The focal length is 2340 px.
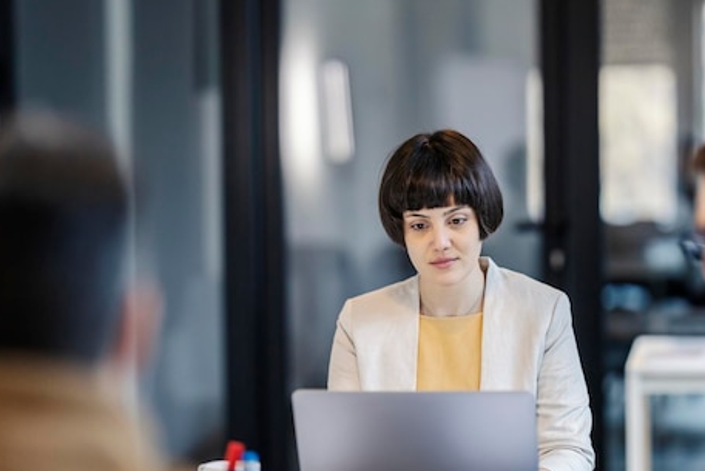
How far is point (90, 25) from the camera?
7.93 m

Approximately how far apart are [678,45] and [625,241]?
648 millimetres

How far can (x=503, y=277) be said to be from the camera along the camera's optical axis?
5.08 meters

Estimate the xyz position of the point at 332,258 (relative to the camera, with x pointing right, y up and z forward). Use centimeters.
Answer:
(-7, -8, 781)

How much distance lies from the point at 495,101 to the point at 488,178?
260 centimetres

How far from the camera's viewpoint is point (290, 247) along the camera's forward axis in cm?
788

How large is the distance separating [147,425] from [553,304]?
297 cm

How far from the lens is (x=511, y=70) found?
7565 mm

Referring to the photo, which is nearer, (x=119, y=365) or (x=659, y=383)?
(x=119, y=365)

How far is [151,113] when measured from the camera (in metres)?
7.93

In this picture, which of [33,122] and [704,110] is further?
[704,110]

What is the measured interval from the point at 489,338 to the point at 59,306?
293 cm

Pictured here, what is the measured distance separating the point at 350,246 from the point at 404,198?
2819mm

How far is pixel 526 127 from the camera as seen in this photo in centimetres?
755

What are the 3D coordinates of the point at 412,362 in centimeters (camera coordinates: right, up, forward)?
(13, -27, 493)

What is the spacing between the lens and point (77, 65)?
26.1 ft

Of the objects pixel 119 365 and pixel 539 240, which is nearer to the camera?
pixel 119 365

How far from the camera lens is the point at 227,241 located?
785cm

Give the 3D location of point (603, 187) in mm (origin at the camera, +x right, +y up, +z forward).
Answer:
(806, 153, 7487)

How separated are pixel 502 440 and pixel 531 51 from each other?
3.83 m

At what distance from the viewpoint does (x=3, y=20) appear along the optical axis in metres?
7.93
